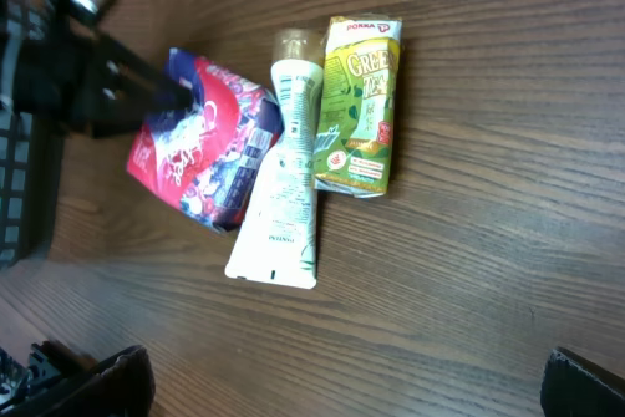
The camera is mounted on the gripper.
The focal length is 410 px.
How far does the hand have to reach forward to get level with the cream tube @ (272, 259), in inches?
8.8 inches

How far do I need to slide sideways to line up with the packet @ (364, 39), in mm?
Right by 12 millimetres

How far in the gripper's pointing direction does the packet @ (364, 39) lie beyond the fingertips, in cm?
24.5 centimetres

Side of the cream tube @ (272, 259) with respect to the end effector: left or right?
Left

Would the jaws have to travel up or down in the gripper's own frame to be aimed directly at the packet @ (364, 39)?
Up

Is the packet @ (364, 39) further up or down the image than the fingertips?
Up

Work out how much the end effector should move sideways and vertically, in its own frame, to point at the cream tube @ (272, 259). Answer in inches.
Left by 2.5 inches, then down by 3.9 inches

